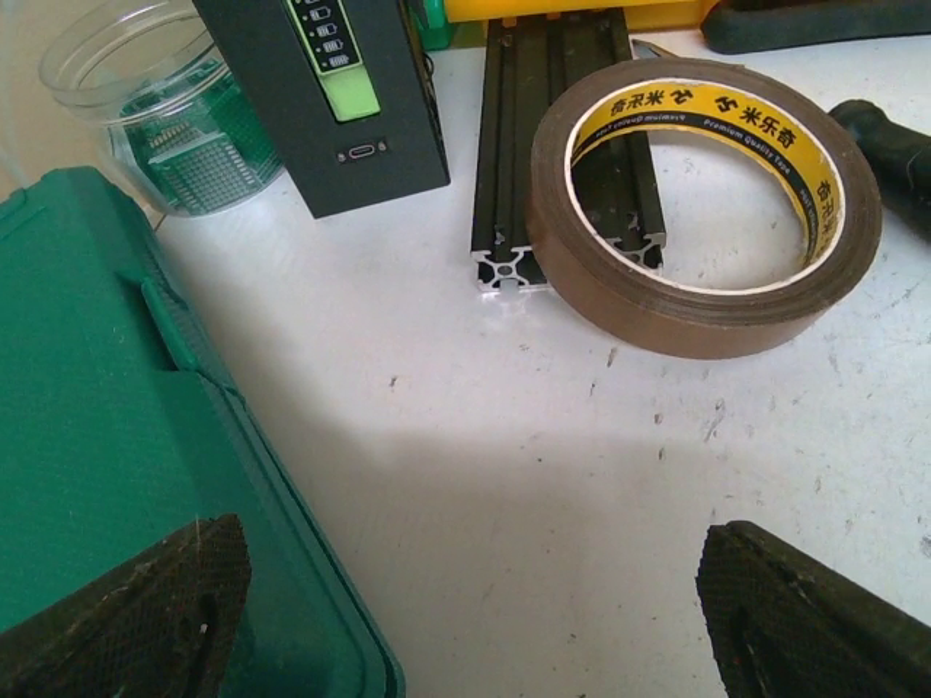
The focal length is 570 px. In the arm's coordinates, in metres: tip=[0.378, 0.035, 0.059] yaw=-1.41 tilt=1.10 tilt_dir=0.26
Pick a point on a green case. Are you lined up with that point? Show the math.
Green case: pixel (131, 436)
Going straight down, the gripper lands at: (519, 618)
Offset right in the picture ≈ -0.079 m
Offset up in the picture ≈ 0.030 m
Picture right, in the arm's axes = (cos(yaw), sin(yaw)) = (cos(-1.41), sin(-1.41)) = (0.160, -0.987)
Picture up, in the arm's axes = (-sin(yaw), cos(yaw)) = (0.987, 0.160)
Move = offset right * picture right + offset up * picture up = -0.079 * (0.160, -0.987) + 0.030 * (0.987, 0.160) = (0.017, 0.083) m
Target = tip + move = (0.378, 0.035) + (0.017, 0.083) = (0.395, 0.118) m
Length of the move = sqrt(0.017^2 + 0.083^2) = 0.085 m
Lined up (within 0.02 m)? 0.085 >= 0.02, so no
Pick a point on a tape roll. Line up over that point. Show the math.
Tape roll: pixel (735, 105)
Going straight down, the gripper lands at: (519, 618)
Offset right in the picture ≈ 0.079 m
Offset up in the picture ≈ 0.140 m
Picture right, in the arm's axes = (cos(yaw), sin(yaw)) = (cos(-1.41), sin(-1.41)) = (0.160, -0.987)
Picture up, in the arm's axes = (-sin(yaw), cos(yaw)) = (0.987, 0.160)
Move = offset right * picture right + offset up * picture up = 0.079 * (0.160, -0.987) + 0.140 * (0.987, 0.160) = (0.151, -0.056) m
Target = tip + move = (0.378, 0.035) + (0.151, -0.056) = (0.529, -0.021) m
Length of the move = sqrt(0.151^2 + (-0.056)^2) = 0.161 m
Lined up before the move (within 0.02 m)? 0.161 >= 0.02, so no
